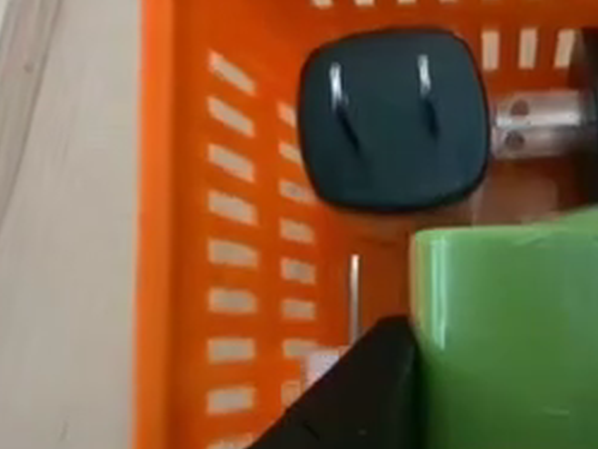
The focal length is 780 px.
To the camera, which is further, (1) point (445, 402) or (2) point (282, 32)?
(2) point (282, 32)

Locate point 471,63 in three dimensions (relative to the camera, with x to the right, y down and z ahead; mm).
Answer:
(26, -25, 116)

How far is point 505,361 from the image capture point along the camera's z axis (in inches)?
3.29

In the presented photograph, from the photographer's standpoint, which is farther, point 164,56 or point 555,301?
point 164,56

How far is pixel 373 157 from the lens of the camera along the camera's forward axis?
116 millimetres

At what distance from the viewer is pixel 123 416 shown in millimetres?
159

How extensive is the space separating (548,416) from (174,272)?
4.8 centimetres

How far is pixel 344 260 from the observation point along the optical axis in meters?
0.146

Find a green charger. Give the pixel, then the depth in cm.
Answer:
(524, 346), 8.3 cm

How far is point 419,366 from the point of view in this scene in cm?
9.3

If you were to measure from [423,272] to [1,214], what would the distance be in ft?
0.360

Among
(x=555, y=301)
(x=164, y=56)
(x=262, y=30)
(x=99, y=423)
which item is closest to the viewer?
(x=555, y=301)

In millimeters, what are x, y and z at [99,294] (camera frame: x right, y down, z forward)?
(-38, 14, 164)

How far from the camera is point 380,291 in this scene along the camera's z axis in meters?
0.146

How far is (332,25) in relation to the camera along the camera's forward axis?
0.129 metres

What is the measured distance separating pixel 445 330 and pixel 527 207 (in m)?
0.064

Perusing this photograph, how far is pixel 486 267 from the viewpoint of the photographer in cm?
8.6

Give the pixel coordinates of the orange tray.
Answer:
(226, 130)

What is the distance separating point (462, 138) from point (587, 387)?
4.6 cm
